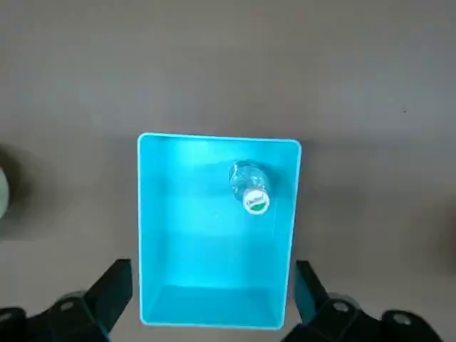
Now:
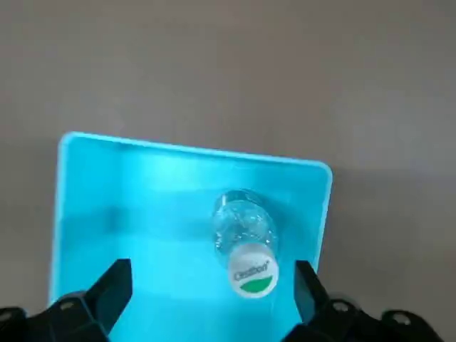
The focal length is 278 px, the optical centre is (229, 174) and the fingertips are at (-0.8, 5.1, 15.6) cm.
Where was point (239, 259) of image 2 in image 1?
[248, 194]
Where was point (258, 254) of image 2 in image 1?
[258, 191]
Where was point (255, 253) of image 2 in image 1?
[256, 191]
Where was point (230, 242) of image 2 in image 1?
[243, 189]
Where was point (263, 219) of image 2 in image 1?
[260, 176]
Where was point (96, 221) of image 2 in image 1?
[158, 188]
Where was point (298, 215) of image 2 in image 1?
[282, 174]
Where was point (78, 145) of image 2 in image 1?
[146, 140]
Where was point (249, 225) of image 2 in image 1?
[253, 180]
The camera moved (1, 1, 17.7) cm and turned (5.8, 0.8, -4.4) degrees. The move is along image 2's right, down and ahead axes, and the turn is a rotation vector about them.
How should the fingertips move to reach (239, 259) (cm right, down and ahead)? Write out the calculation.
Same point in image 1: (248, 194)
Lens distortion: small
Corrected for the turn = (248, 194) rotated by (-5.8, -0.8, 4.4) degrees = (242, 224)
Disparity in y = 224 - 259 = -35 px
Pixels from centre = 224 - 174 = 50 px
Depth = (focal length · move down - pixels from centre · move ahead) / disparity = (278 · 1 - 50 · 17.7) / (-35) = (278 - 885) / (-35) = -607 / (-35) = 17.3 cm
Right of the camera = (x - centre x) · depth / focal length = (239 - 229) · 17.3 / 278 = 0.6 cm
Down from the camera = (y - centre y) · depth / focal length = (259 - 174) · 17.3 / 278 = 5.3 cm
Offset = (right, down, depth) - fingertips = (0.6, 5.3, 17.3) - (-0.8, 5.1, 15.6) = (1.4, 0.2, 1.7) cm
Between the fingers? no
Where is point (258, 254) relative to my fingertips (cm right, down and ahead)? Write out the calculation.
Same point in image 1: (258, 191)
Lens distortion: small
Corrected for the turn = (258, 191) rotated by (-5.8, -0.8, 4.4) degrees = (252, 222)
Disparity in y = 222 - 254 = -32 px
Pixels from centre = 222 - 174 = 48 px
Depth = (focal length · move down - pixels from centre · move ahead) / disparity = (278 · 1 - 48 · 17.7) / (-32) = (278 - 849.6) / (-32) = -571.6 / (-32) = 17.9 cm
Right of the camera = (x - centre x) · depth / focal length = (258 - 229) · 17.9 / 278 = 1.9 cm
Down from the camera = (y - centre y) · depth / focal length = (254 - 174) · 17.9 / 278 = 5.2 cm
Offset = (right, down, depth) - fingertips = (1.9, 5.2, 17.9) - (-0.8, 5.1, 15.6) = (2.7, 0.1, 2.3) cm
Between the fingers? no
